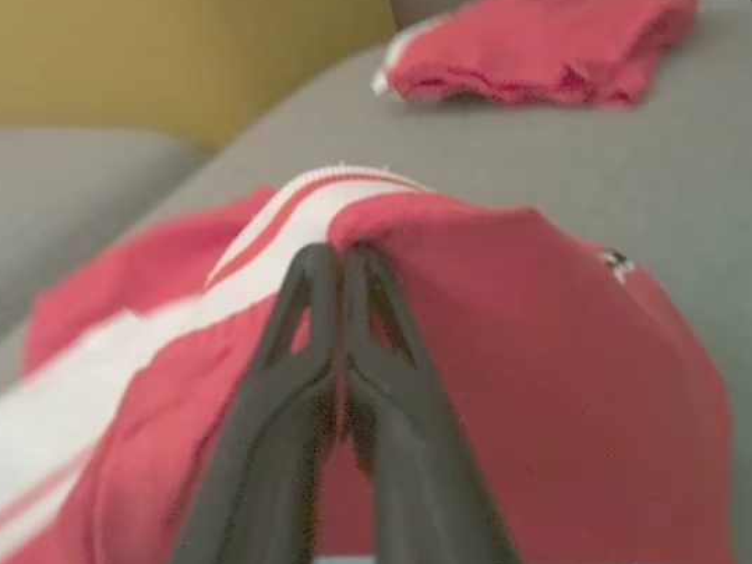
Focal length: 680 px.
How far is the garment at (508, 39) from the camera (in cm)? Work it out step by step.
Physical span ≈ 17.9 cm
Edge pixels: (396, 36), (675, 44)
Apparent span = √((675 − 396)² + (44 − 36)²) = 279 px
Depth = focal length × physical span ÷ apparent span = 680 × 17.9 ÷ 279 = 43.6 cm
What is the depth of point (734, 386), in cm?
22.0
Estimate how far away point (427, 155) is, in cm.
39.4
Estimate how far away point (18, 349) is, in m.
0.387
